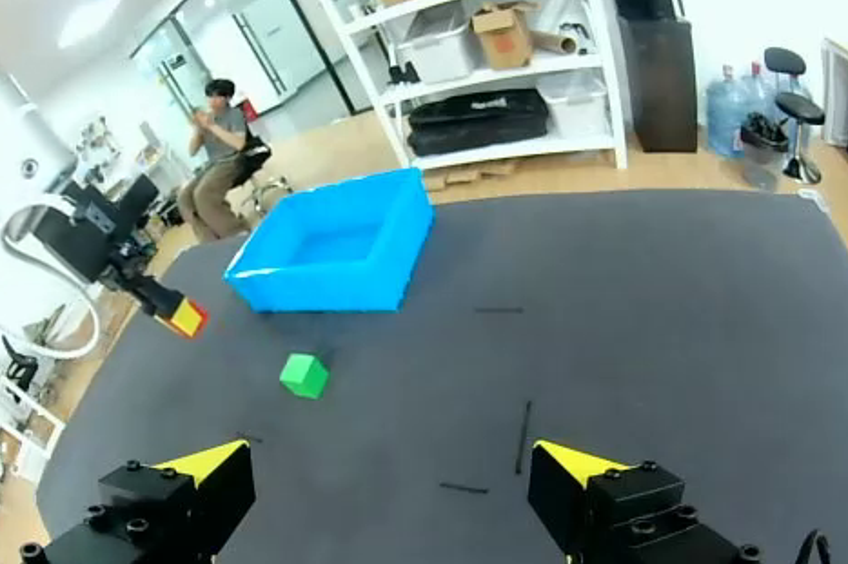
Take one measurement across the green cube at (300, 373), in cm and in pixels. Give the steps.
Real span ≈ 4.2 cm
Edges: (286, 366), (325, 386)
Span in pixels = sqrt((325 - 286)^2 + (386 - 366)^2) = 44 px
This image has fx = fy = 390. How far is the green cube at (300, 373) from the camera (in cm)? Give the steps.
Distance from the camera = focal length * real span / span in pixels = 390 * 4.2 / 44 = 37.2 cm
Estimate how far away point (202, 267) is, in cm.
66.9
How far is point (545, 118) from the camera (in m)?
1.561
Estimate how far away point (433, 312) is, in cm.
37.4
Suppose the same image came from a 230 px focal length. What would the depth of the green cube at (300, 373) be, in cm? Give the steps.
Distance from the camera = focal length * real span / span in pixels = 230 * 4.2 / 44 = 22.0 cm
